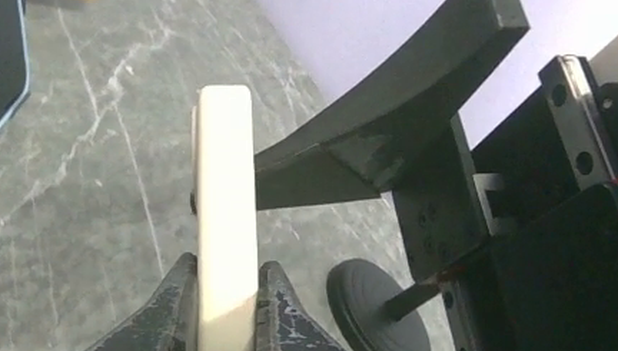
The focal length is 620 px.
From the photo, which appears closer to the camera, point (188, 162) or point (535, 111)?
point (535, 111)

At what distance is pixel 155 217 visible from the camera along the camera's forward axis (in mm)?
390

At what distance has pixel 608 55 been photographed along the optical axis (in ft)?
0.540

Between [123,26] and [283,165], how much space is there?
0.374m

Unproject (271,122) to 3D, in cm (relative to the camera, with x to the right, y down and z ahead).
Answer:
(-3.9, -5.2, 61.6)

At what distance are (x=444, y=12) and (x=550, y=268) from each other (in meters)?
0.074

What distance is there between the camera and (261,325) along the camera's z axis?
10.2cm

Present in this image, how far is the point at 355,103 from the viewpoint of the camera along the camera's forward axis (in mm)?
190

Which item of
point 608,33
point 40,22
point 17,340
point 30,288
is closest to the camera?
point 17,340

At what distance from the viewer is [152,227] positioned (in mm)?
383

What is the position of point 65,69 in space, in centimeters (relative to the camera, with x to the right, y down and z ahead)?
(-17.0, -7.3, 42.0)

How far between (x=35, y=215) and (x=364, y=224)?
1.203ft

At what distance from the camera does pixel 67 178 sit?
0.355 m

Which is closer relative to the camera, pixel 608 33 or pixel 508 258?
pixel 508 258

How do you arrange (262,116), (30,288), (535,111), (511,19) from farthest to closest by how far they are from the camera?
(262,116), (30,288), (535,111), (511,19)

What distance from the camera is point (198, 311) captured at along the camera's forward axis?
11.3 cm

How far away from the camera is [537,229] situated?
0.166 m

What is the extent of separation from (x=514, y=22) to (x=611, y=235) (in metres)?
0.058

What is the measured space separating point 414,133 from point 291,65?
1.903 feet

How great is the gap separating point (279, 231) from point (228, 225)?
375 millimetres

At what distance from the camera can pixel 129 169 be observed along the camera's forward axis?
0.403 meters

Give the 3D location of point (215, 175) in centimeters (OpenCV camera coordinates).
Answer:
(-1.9, 0.0, 12.6)

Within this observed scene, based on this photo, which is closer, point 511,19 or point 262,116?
point 511,19
